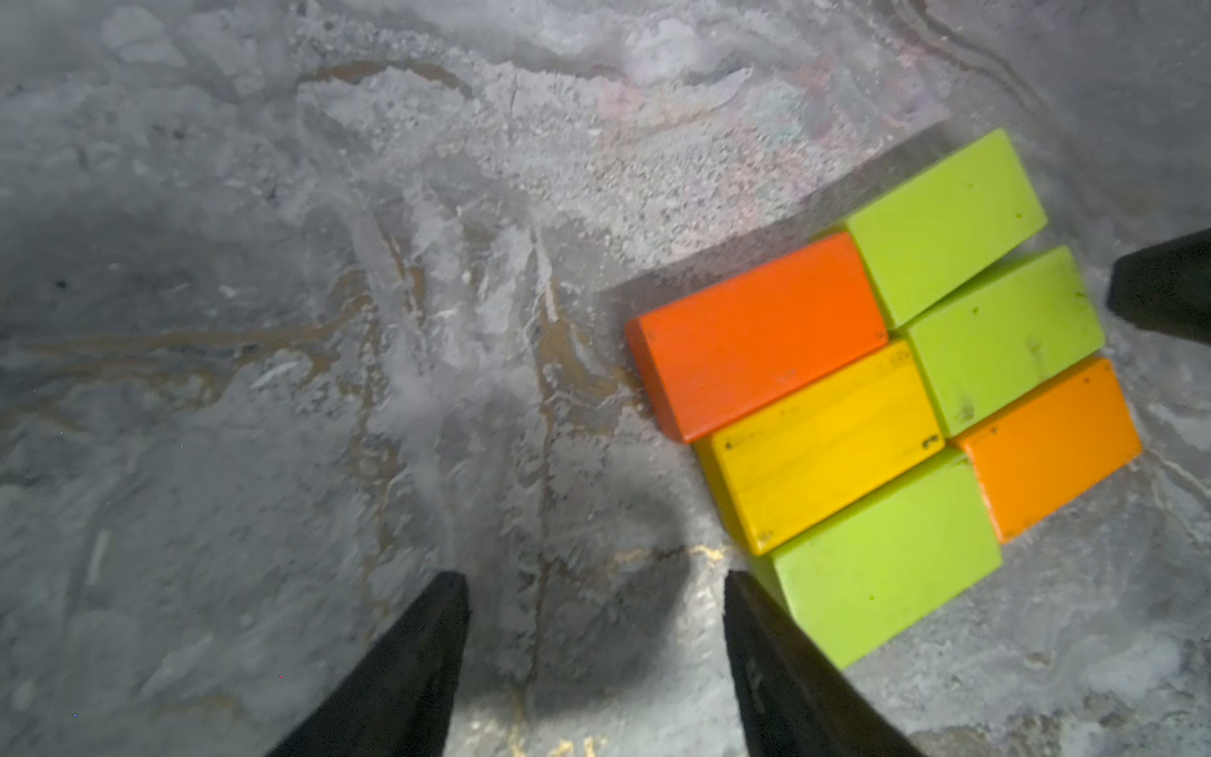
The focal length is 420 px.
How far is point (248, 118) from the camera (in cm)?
9.5
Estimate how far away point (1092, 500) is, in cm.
13.2
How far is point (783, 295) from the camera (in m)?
0.102
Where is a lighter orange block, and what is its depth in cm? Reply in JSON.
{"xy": [1049, 445], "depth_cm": 11.1}
